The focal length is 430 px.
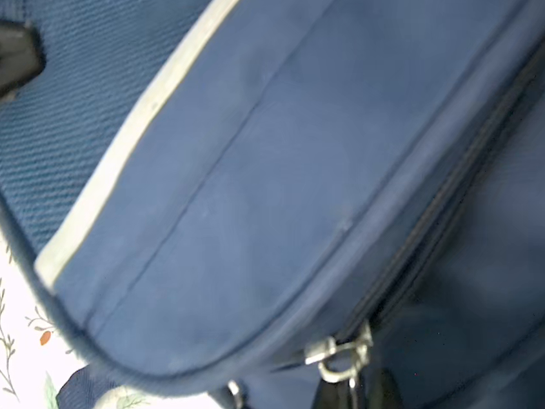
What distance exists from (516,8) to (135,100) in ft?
0.313

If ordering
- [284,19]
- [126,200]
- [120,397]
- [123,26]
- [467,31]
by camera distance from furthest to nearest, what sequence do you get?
1. [120,397]
2. [123,26]
3. [126,200]
4. [284,19]
5. [467,31]

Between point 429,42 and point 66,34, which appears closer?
point 429,42

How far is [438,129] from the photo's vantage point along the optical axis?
0.071 m

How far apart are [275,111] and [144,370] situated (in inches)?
2.31

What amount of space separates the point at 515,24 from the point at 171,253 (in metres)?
0.081

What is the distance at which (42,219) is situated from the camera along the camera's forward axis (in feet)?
0.430

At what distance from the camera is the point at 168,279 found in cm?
10.2

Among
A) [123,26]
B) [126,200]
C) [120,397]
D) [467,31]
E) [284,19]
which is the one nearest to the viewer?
[467,31]

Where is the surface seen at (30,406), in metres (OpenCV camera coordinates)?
(-0.148, 0.117, 0.335)

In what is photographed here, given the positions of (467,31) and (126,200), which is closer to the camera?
(467,31)

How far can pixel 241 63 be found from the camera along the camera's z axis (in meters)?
0.094

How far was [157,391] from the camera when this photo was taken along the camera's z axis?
10.4cm

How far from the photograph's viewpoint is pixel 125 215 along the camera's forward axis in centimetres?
11.1

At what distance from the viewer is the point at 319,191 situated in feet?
0.274

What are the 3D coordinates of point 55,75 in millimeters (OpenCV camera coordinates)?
(-64, -38, 148)

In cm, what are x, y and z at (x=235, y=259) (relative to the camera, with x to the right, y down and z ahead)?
(-0.6, 1.0, 9.3)

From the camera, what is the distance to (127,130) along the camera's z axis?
0.384ft

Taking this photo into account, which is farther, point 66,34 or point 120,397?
point 120,397

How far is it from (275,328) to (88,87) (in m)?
0.090

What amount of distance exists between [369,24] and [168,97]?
5.1 centimetres

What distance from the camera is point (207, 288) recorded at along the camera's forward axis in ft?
0.317

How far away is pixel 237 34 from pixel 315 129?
0.096 ft
